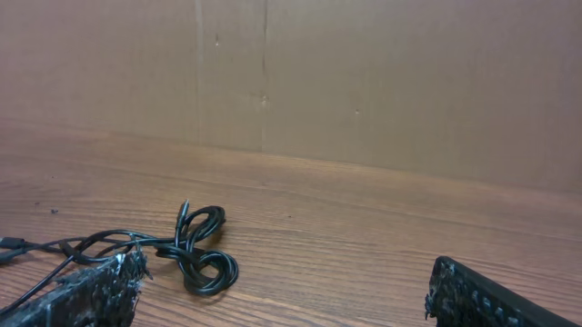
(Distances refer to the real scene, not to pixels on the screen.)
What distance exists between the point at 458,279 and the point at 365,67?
52.7cm

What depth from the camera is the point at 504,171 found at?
1.887 ft

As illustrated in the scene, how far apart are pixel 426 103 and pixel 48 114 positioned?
0.882 metres

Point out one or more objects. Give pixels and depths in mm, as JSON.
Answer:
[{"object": "brown board wall", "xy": [365, 82], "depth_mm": 564}]

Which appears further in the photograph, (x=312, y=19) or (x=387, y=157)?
(x=387, y=157)

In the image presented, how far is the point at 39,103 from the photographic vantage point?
0.726m

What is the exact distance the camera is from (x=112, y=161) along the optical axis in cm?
57.4

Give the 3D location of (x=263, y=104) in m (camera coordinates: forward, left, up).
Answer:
(0.617, 0.053, 0.121)

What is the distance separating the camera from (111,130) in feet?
2.346

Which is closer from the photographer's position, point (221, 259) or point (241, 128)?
point (221, 259)

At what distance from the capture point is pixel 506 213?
485 millimetres

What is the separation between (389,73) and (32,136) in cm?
79.1

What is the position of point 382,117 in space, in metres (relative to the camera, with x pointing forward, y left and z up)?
(0.582, -0.185, 0.088)

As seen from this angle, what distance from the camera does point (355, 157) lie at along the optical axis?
2.043 feet

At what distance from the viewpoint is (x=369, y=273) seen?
0.346m

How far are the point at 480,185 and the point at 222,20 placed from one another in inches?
23.48

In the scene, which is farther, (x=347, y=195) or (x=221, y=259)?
(x=347, y=195)

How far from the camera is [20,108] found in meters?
0.744
